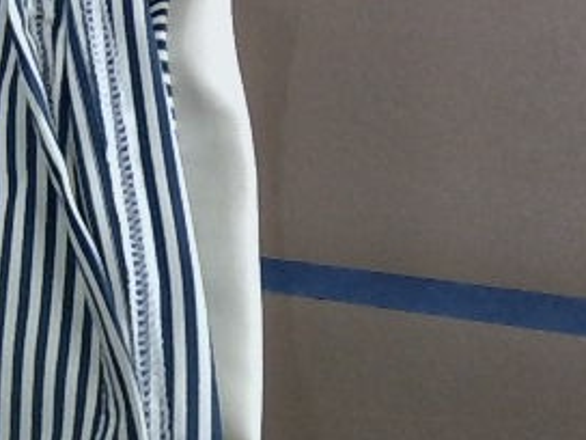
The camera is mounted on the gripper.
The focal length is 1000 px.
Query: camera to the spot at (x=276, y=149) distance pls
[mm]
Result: 291 millimeters
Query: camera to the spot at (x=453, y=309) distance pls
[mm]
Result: 267 millimeters
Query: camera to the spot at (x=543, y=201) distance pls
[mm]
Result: 274 millimeters
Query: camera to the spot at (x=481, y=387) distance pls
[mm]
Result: 259 millimeters
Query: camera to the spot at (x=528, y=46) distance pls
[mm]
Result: 292 millimeters
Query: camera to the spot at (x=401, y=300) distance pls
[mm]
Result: 269 millimeters
